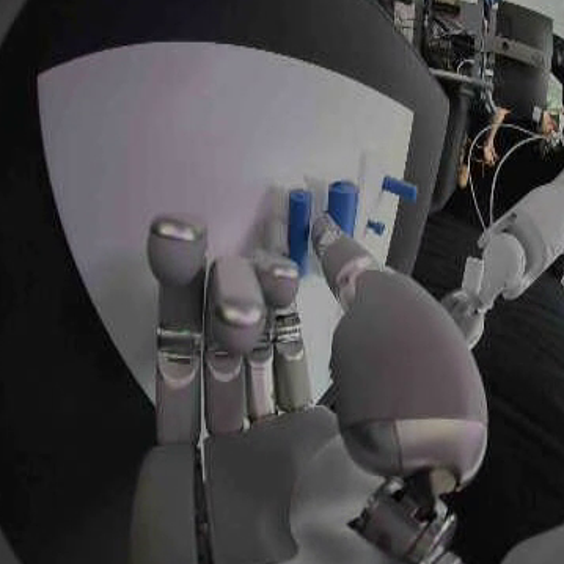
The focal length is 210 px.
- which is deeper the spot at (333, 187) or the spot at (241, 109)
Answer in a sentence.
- Ranking the spot at (333, 187) and the spot at (241, 109) by depth, the farther comes out as the spot at (333, 187).
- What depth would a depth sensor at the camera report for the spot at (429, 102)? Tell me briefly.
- The spot at (429, 102) sits 0.285 m from the camera.
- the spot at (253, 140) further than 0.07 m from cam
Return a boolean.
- true
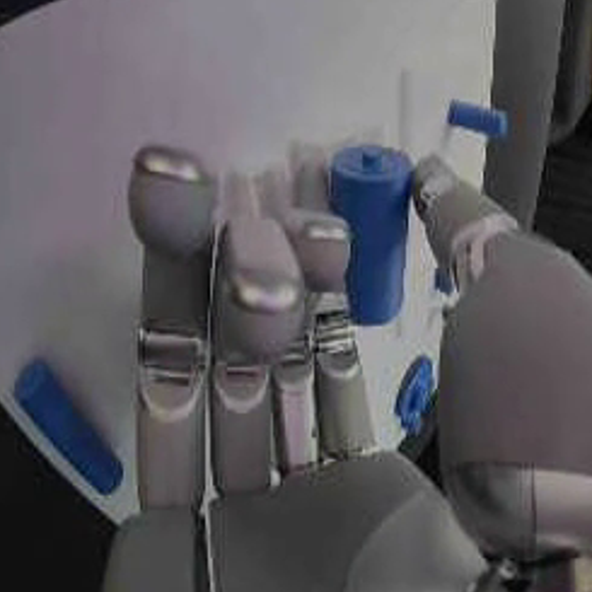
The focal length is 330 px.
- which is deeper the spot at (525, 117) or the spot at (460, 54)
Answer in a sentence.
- Ranking the spot at (525, 117) and the spot at (460, 54) by depth, the farther comes out as the spot at (525, 117).
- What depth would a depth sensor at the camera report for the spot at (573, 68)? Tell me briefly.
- The spot at (573, 68) sits 0.841 m from the camera.
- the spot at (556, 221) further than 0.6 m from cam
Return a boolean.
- true
